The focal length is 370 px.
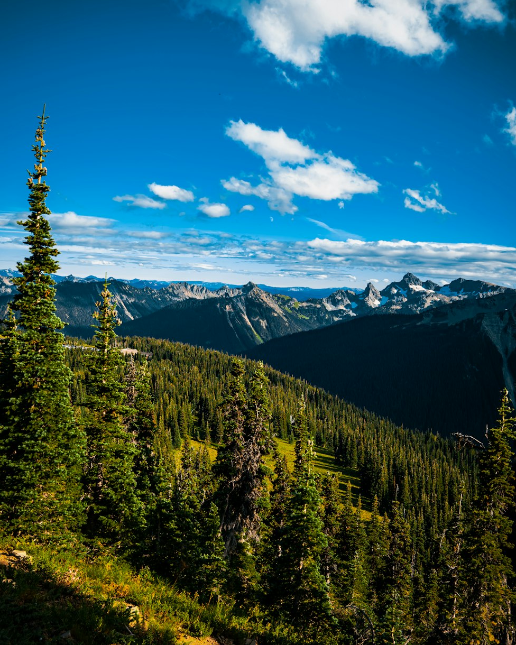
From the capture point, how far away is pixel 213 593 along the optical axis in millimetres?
17680

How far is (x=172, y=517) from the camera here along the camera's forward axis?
2451 cm

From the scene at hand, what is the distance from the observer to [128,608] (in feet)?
35.6

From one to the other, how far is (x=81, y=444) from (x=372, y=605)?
4520 cm

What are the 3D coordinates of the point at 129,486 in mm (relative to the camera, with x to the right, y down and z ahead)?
(-7707, 9848, 21894)

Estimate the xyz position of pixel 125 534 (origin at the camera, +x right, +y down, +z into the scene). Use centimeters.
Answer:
(-757, 1212, 2092)

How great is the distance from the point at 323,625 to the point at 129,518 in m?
11.8

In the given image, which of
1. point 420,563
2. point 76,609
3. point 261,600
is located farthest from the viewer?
point 420,563

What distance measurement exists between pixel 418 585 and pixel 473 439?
57.2 metres

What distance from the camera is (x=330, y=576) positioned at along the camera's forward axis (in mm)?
45633

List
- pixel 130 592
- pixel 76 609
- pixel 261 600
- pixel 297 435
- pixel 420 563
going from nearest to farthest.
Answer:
1. pixel 76 609
2. pixel 130 592
3. pixel 261 600
4. pixel 297 435
5. pixel 420 563

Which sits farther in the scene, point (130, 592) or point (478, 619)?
point (478, 619)

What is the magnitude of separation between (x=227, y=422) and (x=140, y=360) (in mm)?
13743

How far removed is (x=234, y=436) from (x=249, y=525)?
6.55 meters

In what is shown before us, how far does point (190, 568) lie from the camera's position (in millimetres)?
19388

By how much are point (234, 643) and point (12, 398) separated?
14821 mm

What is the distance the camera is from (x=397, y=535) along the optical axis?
53592 mm

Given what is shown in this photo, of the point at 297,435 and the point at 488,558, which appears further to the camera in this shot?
the point at 297,435

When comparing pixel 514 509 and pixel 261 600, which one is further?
pixel 514 509

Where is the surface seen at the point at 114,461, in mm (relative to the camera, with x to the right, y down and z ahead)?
(-8561, 8361, 21883)

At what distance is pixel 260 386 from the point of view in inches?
1054

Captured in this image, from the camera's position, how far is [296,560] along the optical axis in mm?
20526

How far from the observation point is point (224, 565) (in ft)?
69.6
